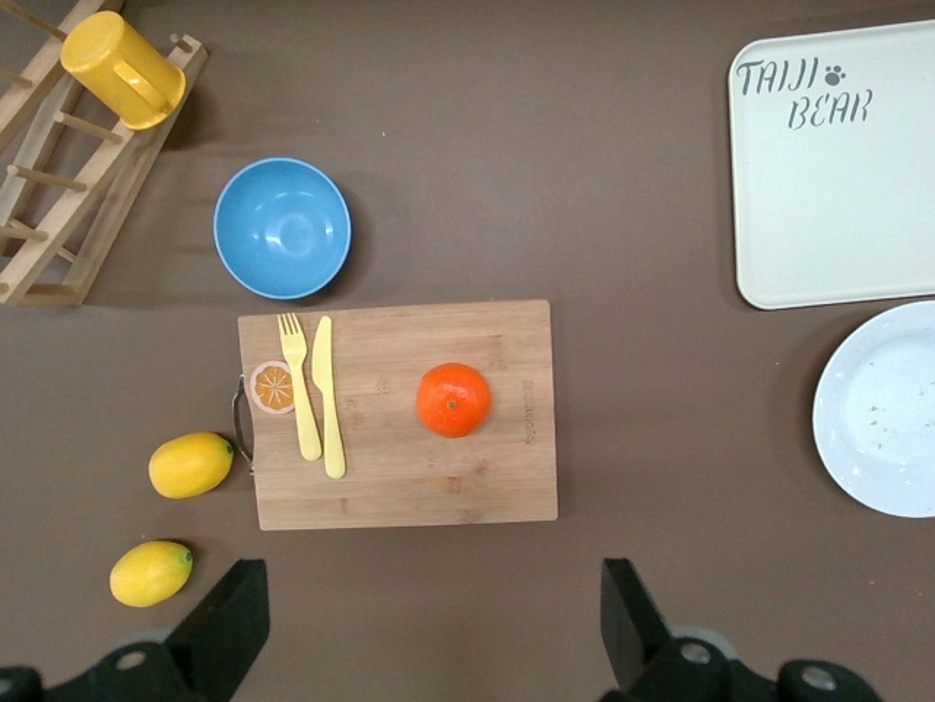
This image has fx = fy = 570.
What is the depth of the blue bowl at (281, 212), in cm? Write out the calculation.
Physical size ≈ 13.6 cm
Opposite edges: (281, 158), (281, 299)
Apparent size = 299 - 158 = 141 px
Distance = focal length × physical size / apparent size = 570 × 13.6 / 141 = 55.0 cm
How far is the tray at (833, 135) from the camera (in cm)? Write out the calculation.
Physical size ≈ 26.4 cm
Opposite edges: (830, 34), (842, 301)
Apparent size = √((842 - 830)² + (301 - 34)²) = 267 px
Distance = focal length × physical size / apparent size = 570 × 26.4 / 267 = 56.4 cm
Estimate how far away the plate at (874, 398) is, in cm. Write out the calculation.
Physical size ≈ 20.0 cm
Opposite edges: (873, 318), (873, 508)
Apparent size = 508 - 318 = 190 px
Distance = focal length × physical size / apparent size = 570 × 20.0 / 190 = 60.0 cm
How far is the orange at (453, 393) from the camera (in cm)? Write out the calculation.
Physical size ≈ 7.3 cm
Opposite edges: (453, 363), (453, 438)
Apparent size = 438 - 363 = 75 px
Distance = focal length × physical size / apparent size = 570 × 7.3 / 75 = 55.5 cm
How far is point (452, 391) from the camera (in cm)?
54.0
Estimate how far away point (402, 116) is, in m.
0.581
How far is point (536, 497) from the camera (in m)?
0.607
